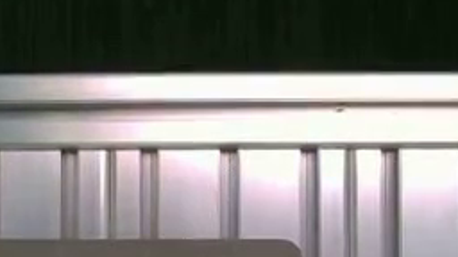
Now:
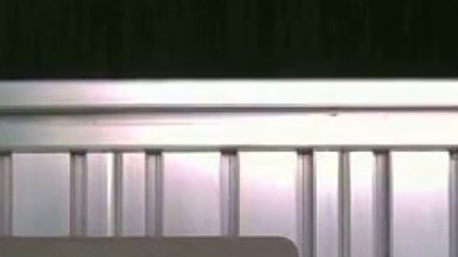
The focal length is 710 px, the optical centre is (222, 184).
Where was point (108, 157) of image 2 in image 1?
[101, 156]
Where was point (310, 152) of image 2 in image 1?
[314, 150]
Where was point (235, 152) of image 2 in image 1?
[235, 150]
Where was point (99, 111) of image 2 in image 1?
[92, 107]
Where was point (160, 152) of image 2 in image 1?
[156, 150]
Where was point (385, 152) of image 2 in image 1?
[394, 150]
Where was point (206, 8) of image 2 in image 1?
[206, 5]
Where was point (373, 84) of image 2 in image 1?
[380, 78]
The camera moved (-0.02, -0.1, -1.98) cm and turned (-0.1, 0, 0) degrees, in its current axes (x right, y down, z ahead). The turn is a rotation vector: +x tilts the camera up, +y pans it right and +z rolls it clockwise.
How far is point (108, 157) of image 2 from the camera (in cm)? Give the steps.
Match in image 1: (101, 156)
Lens distortion: small
Without the rotation = (101, 156) rotated by (0.1, 0, 0) degrees = (101, 155)
Disparity in x = 101 - 108 = -7 px, too small to triangulate
Estimated depth: about 37.2 cm
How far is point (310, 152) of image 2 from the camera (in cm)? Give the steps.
Match in image 1: (314, 150)
Lens distortion: small
Without the rotation = (314, 150) rotated by (0.1, 0, 0) degrees = (314, 149)
Disparity in x = 314 - 310 = 4 px, too small to triangulate
Estimated depth: about 37.2 cm
